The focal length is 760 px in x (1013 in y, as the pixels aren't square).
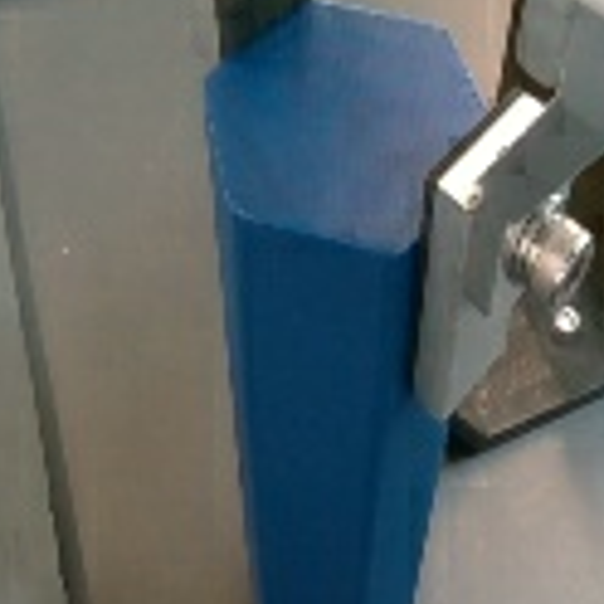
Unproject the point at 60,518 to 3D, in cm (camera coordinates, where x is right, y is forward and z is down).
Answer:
(-8.3, 26.0, 5.6)

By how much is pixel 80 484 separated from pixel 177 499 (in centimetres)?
3.5

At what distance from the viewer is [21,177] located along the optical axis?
349 millimetres

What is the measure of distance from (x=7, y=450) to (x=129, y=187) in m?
0.122

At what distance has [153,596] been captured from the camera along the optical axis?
244 millimetres

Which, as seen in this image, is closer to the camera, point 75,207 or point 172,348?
point 172,348

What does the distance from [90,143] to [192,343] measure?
0.348ft

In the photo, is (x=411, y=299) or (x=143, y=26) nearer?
(x=411, y=299)

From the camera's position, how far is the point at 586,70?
0.330 feet

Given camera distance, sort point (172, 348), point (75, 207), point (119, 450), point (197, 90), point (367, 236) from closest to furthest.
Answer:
point (367, 236)
point (119, 450)
point (172, 348)
point (75, 207)
point (197, 90)

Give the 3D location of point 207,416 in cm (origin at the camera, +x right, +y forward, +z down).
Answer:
(-3.5, 28.0, 3.2)

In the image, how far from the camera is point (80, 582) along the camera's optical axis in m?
0.247

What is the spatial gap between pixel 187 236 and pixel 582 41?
24.4 cm

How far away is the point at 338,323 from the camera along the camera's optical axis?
0.128m

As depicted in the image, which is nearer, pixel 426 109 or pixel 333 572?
pixel 426 109

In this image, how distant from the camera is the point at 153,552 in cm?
25.2

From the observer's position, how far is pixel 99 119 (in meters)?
0.369

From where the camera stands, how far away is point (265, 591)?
18.6cm

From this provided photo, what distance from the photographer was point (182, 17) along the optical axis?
0.409 m

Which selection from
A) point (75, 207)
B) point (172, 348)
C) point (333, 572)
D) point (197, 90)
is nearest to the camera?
point (333, 572)

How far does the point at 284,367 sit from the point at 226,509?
133 mm

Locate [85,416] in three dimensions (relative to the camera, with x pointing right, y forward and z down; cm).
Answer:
(-8.0, 28.1, 3.2)

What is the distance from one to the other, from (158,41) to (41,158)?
8.1 centimetres
